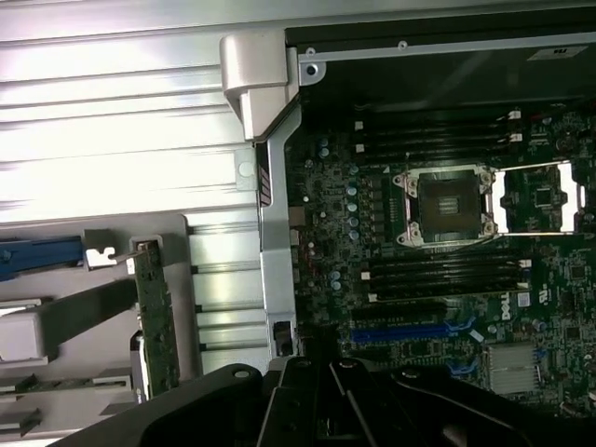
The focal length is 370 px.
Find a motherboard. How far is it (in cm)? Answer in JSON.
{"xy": [443, 241], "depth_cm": 34.5}
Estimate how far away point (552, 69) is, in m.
0.26
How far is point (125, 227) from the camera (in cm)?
36.5
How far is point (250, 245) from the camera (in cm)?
36.5
